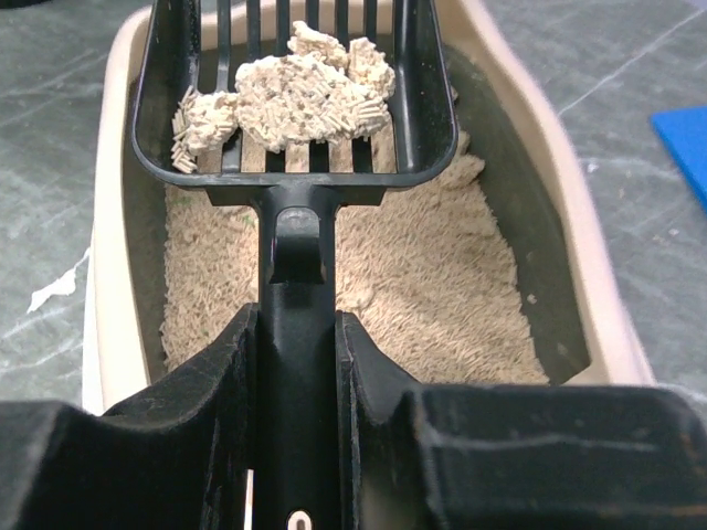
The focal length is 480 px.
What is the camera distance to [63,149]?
356mm

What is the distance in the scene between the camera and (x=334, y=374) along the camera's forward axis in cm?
12.1

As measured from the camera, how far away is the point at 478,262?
0.330 metres

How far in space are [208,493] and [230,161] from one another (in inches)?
4.50

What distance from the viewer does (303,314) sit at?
126mm

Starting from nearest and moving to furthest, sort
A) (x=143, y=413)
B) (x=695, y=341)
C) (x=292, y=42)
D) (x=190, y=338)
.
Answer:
1. (x=143, y=413)
2. (x=292, y=42)
3. (x=190, y=338)
4. (x=695, y=341)

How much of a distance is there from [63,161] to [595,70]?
1.521ft

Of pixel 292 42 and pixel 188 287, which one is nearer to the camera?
pixel 292 42

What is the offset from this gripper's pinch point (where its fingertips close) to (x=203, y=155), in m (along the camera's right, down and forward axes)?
(-0.036, -0.056, 0.013)

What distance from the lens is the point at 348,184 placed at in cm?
13.9

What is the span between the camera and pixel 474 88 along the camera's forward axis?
33.5cm

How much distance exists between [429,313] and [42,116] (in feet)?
1.111

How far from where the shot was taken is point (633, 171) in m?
0.401

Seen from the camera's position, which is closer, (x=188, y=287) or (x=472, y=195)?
(x=188, y=287)

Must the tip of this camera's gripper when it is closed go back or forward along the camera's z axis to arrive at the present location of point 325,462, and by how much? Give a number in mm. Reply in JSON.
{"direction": "back", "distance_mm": 37}

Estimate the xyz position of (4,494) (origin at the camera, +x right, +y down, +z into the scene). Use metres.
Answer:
(-0.024, 0.016, 0.032)

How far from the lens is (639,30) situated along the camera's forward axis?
1.559ft

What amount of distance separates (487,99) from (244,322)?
26.1 centimetres

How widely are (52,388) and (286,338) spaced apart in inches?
9.47

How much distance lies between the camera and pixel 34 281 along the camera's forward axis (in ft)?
1.020

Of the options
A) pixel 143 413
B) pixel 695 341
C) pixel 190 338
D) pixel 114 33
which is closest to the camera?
pixel 143 413

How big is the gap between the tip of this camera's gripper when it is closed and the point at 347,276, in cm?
16.8

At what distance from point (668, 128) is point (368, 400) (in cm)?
45.4

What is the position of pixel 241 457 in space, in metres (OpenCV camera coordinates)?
(-0.024, 0.042, 0.103)

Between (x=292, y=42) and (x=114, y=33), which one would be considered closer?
(x=292, y=42)

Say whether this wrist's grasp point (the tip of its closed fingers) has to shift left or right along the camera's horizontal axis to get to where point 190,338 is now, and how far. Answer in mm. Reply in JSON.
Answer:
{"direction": "left", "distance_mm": 86}

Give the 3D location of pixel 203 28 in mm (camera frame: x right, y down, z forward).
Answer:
(-56, -88, 173)
